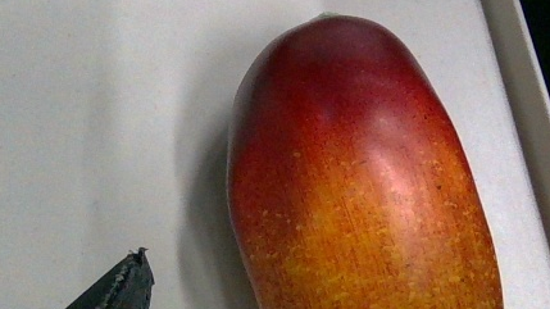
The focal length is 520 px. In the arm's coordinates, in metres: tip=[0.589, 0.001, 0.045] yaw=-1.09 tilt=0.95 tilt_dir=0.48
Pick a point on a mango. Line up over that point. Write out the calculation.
Mango: at (362, 233)
Going straight down, the gripper lands at: (352, 263)
Error right in the image ≈ 0.002 m
Error up in the image ≈ 0.007 m
Image right, in the arm's axes = (cos(yaw), sin(yaw)) = (cos(-1.09), sin(-1.09)) = (0.462, -0.887)
Image up, in the arm's axes = (-sin(yaw), cos(yaw)) = (0.887, 0.462)
Move = error right × image right + error up × image up = 0.002 × (0.462, -0.887) + 0.007 × (0.887, 0.462) = (0.007, 0.001) m
Target = tip + move = (0.589, 0.001) + (0.007, 0.001) = (0.596, 0.002) m
Distance to move = √(0.007² + 0.001²) = 0.007 m
Lined up before moving (within 0.02 m)? 0.007 < 0.02, so yes
